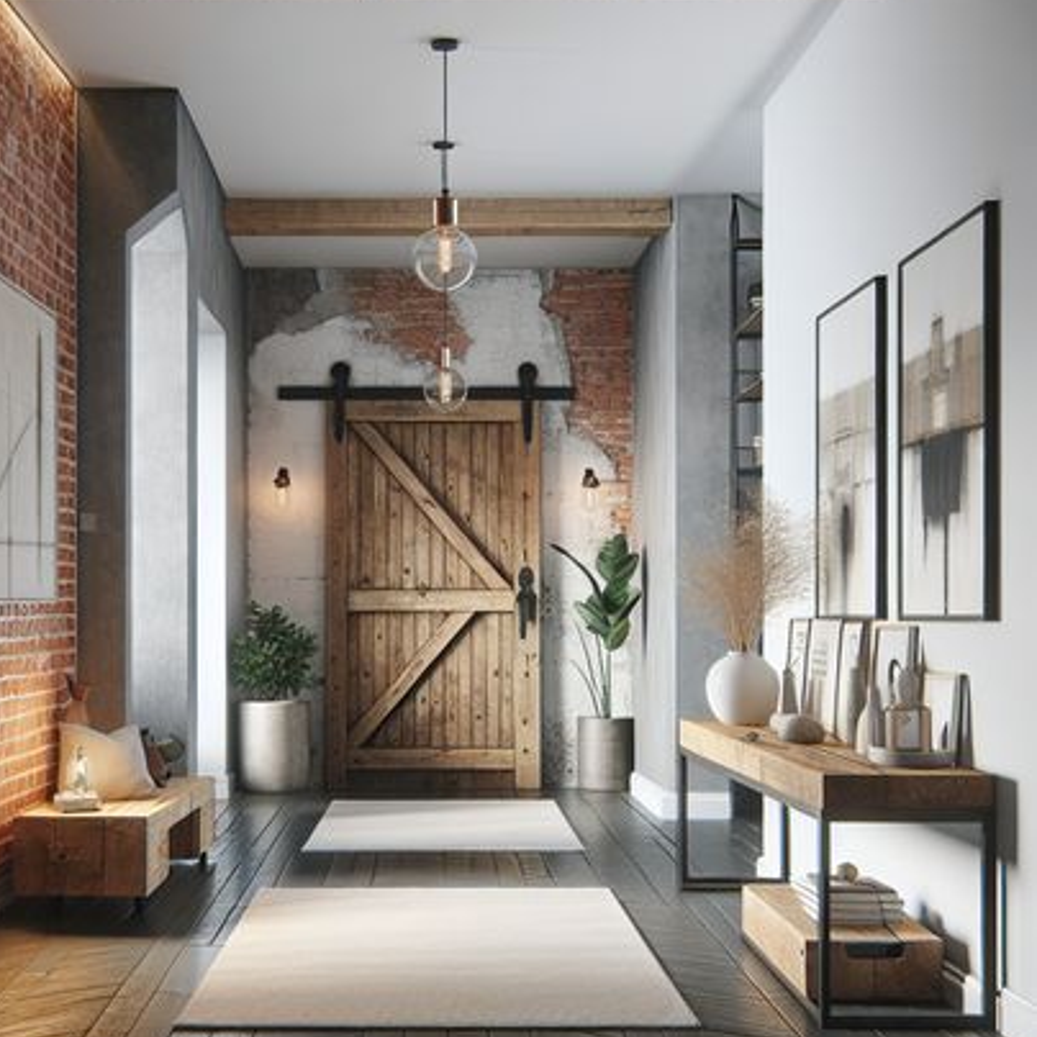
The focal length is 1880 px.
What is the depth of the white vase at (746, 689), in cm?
669.9
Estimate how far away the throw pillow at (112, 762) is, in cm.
709.8
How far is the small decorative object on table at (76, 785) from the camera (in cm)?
682.4
